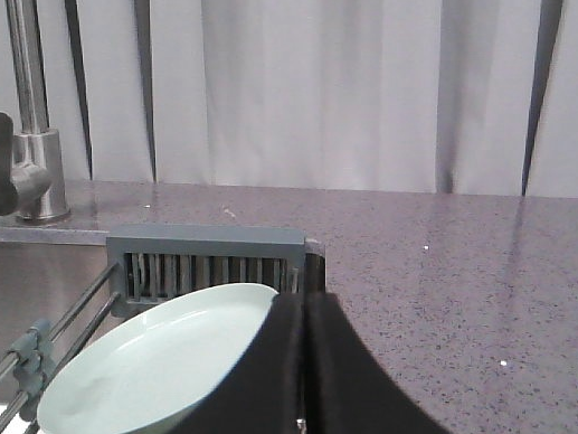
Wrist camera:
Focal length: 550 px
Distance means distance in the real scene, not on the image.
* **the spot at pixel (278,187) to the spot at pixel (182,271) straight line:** 20.3 centimeters
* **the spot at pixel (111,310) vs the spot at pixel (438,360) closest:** the spot at pixel (438,360)
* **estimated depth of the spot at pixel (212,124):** 69.9 centimeters
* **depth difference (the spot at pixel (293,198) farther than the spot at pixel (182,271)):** 11.6 centimeters
